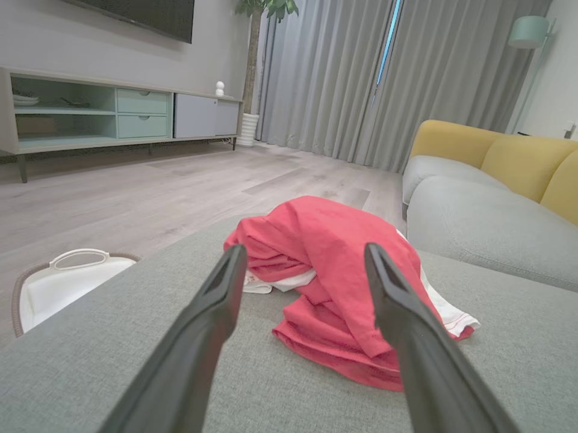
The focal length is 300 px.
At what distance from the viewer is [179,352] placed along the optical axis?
0.215 feet

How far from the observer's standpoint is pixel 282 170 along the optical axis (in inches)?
103.19

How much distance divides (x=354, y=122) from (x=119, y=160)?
261.0 centimetres

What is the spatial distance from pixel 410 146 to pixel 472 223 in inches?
117.78

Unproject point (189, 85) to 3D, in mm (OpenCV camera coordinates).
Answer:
(-889, -1172, 2723)

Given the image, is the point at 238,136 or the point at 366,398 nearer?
the point at 366,398

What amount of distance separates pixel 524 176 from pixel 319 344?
6.441 feet

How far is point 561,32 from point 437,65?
1.086 m

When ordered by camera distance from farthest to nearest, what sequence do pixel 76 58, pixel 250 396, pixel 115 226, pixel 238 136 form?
pixel 238 136 > pixel 76 58 > pixel 115 226 > pixel 250 396

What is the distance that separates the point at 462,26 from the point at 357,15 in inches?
43.86

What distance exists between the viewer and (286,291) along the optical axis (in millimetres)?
310

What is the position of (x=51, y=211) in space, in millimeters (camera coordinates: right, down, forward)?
(-957, -17, 1210)

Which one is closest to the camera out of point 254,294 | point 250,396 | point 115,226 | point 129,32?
point 250,396

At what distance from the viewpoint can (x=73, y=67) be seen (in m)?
1.810

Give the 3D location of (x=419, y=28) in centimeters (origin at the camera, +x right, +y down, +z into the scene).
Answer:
(140.4, -202.9, 314.1)

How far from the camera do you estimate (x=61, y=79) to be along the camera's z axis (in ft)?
4.732

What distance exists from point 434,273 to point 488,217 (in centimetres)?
56.8

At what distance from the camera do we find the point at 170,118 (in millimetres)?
2150

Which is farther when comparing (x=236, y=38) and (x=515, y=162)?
(x=236, y=38)

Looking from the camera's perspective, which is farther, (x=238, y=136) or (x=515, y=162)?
(x=238, y=136)

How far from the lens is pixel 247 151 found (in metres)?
3.178

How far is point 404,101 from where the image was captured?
3373 mm

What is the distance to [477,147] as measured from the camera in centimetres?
247.1
